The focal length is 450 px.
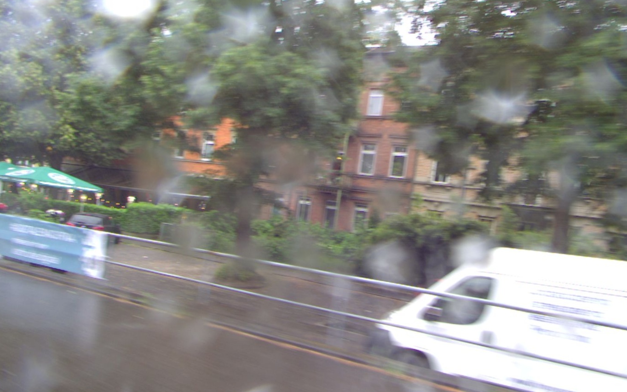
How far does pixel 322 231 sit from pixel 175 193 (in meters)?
11.4

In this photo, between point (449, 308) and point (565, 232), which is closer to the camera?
point (449, 308)

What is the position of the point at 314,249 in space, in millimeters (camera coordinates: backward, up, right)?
(-25962, -2976, 81)

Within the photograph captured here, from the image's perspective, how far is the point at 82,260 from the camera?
7417 millimetres

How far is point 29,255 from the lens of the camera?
8.10 metres

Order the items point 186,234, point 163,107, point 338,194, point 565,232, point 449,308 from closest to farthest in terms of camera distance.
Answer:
1. point 449,308
2. point 565,232
3. point 163,107
4. point 186,234
5. point 338,194

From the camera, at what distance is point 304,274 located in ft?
69.2

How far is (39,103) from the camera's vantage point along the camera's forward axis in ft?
103

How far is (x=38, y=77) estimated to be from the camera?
30.6 metres

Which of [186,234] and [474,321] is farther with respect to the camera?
[186,234]

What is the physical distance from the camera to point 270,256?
75.7ft

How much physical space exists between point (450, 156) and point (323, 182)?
1756 centimetres

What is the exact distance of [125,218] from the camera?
93.9 ft

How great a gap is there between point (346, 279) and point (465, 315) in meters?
14.8

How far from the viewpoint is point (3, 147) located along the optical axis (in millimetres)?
30620

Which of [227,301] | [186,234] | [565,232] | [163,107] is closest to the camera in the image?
[565,232]

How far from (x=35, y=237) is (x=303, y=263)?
598 inches

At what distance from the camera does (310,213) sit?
1200 inches

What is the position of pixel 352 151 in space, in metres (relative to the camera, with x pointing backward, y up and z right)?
(-29.36, 2.70, 2.53)

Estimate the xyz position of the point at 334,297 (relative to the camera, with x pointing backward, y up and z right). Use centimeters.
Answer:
(-1620, -355, 78)

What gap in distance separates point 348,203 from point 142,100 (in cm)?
1750

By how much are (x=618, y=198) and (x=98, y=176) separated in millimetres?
37331

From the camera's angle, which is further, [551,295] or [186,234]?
[186,234]
